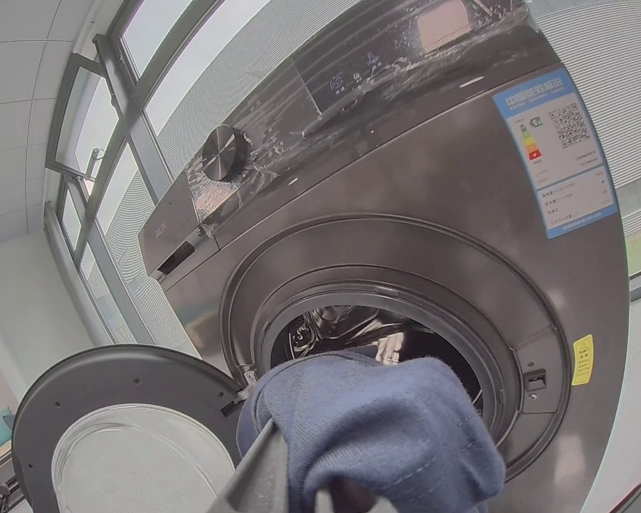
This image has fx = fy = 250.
- closer to viewer the spot at (435,276) vs the spot at (137,131): the spot at (435,276)
- 3D distance between the spot at (137,131) and the spot at (185,395): 66.7 inches
- distance between the spot at (435,276) and the spot at (443,132): 4.6 inches
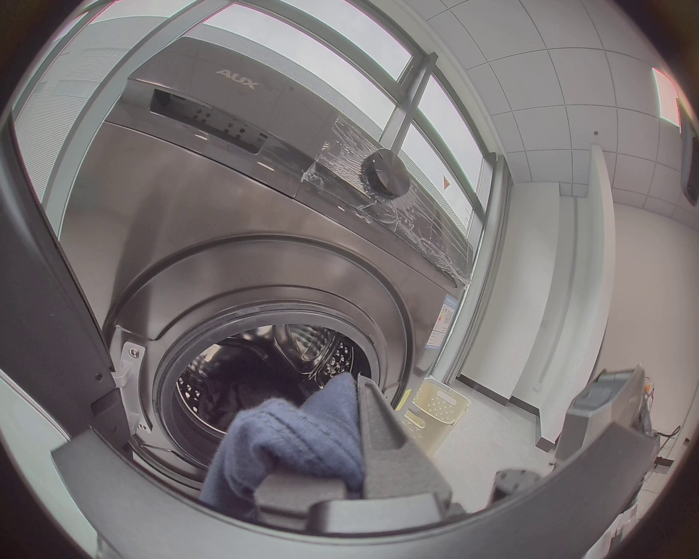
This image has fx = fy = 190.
- closer to viewer the spot at (492,141) vs the spot at (267,361): the spot at (267,361)
- 3D distance between the spot at (492,141) and the spot at (391,390): 113.0 inches
- distance between the spot at (466,258) and the spot at (500,213): 85.8 inches
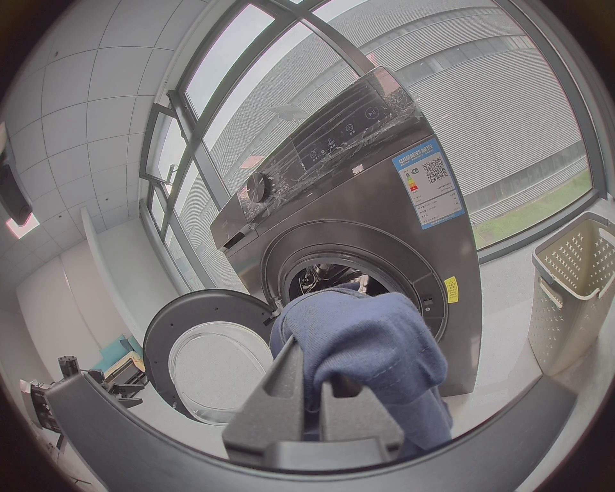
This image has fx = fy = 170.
- closer to viewer the spot at (444,206) vs the spot at (210,143): the spot at (444,206)
- 3D distance between the spot at (192,303) and the spot at (444,206): 21.8 inches
- distance between the spot at (226,195) and the spot at (337,224): 57.8 inches
